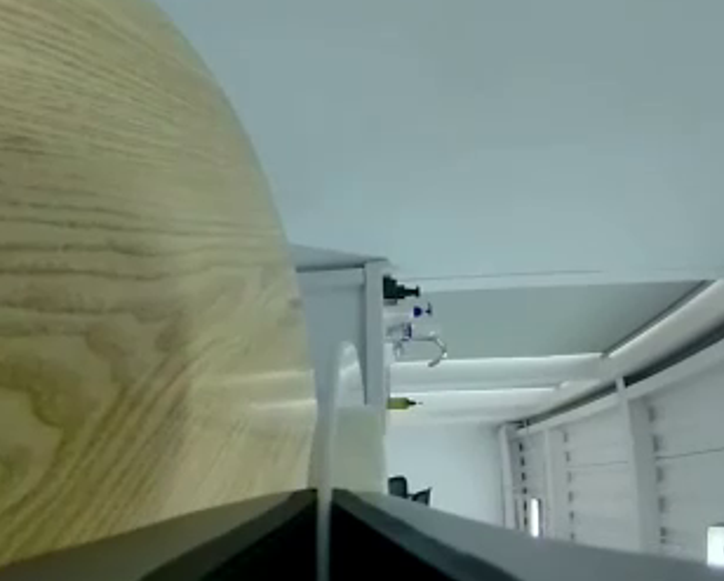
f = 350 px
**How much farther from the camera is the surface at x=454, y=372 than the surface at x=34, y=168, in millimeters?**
The difference in camera distance, the surface at x=454, y=372 minus the surface at x=34, y=168, is 2460 mm.

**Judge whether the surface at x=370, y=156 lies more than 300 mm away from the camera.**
yes

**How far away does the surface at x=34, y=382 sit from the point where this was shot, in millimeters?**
The camera sees the surface at x=34, y=382 at a depth of 80 mm.

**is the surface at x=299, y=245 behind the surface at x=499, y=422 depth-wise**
no

